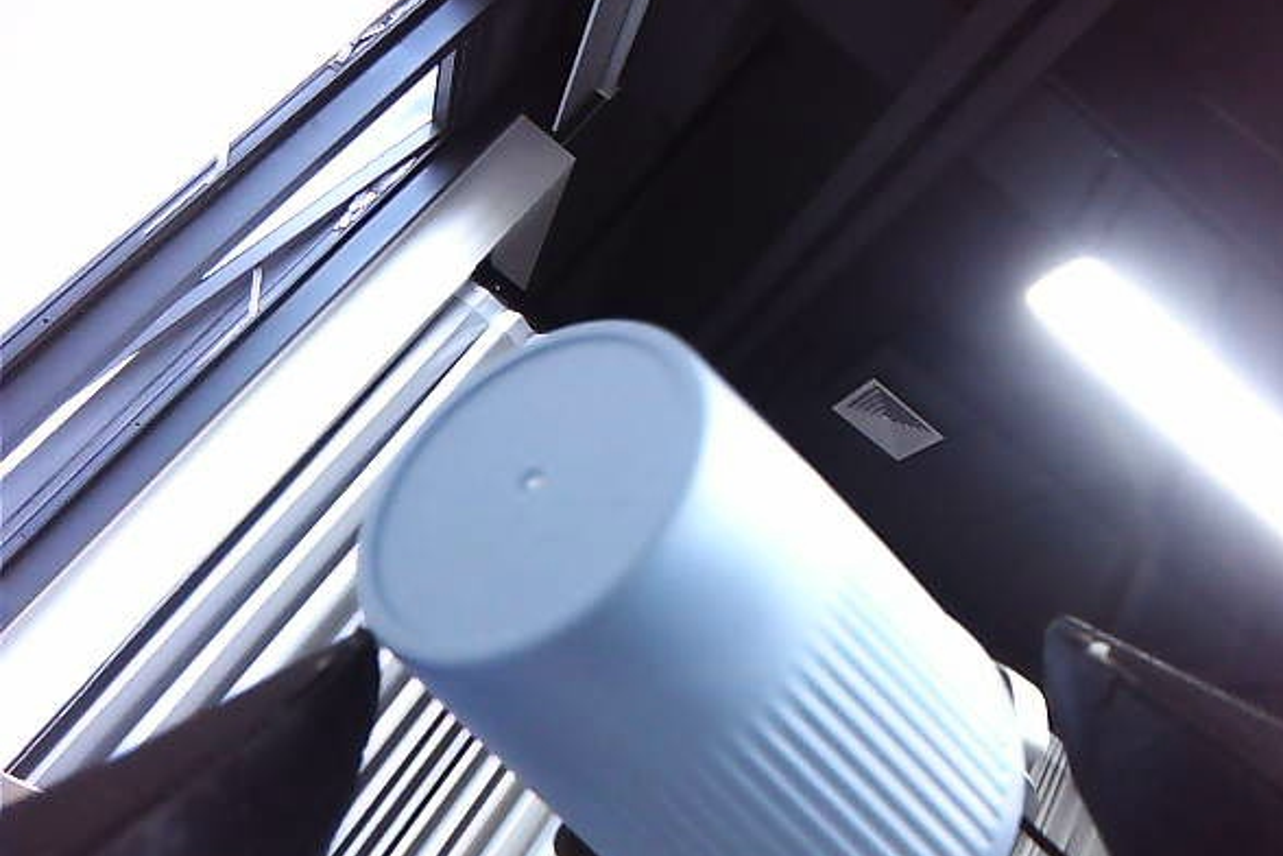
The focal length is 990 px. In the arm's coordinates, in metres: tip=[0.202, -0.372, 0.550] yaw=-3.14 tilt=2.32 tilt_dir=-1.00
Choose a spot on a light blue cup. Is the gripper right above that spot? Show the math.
Light blue cup: pixel (607, 564)
Spot straight below the gripper: (634, 791)
Error right in the image ≈ -0.010 m
Error up in the image ≈ -0.027 m, ignoring height (the point only appears above the landing spot because of the viewpoint)
Image right, in the arm's axes = (cos(yaw), sin(yaw)) = (cos(-3.14), sin(-3.14)) = (-1.000, -0.002)
Image up, in the arm's axes = (-sin(yaw), cos(yaw)) = (0.002, -1.000)
Move = error right · image right + error up · image up = -0.010 · (-1.000, -0.002) + (-0.027) · (0.002, -1.000) = (0.010, 0.027) m
Target = tip + move = (0.202, -0.372) + (0.010, 0.027) = (0.212, -0.345) m
Length of the move = √(0.010² + 0.027²) = 0.029 m
Lined up (within 0.02 m)? 0.029 ≥ 0.02, so no
